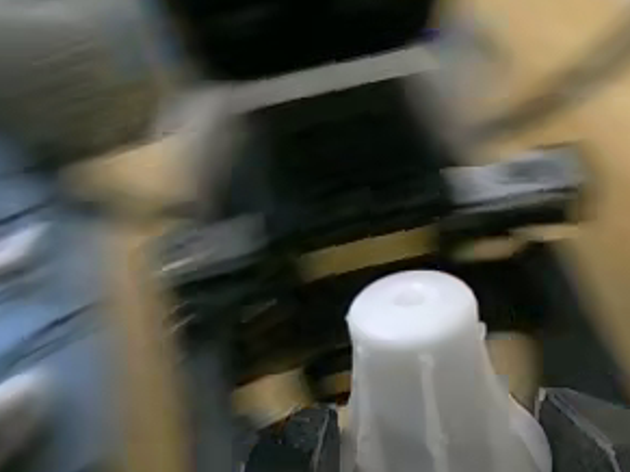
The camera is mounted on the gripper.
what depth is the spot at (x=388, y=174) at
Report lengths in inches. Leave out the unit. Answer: 6.2
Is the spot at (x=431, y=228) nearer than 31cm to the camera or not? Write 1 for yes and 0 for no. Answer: 1
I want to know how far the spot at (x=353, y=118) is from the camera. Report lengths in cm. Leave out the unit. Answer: 15.0
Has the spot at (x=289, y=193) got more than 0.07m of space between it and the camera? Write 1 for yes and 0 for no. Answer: 1
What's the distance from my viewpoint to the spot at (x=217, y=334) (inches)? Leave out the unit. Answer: 6.1
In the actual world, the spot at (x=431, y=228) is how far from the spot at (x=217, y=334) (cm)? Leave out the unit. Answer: 4.3
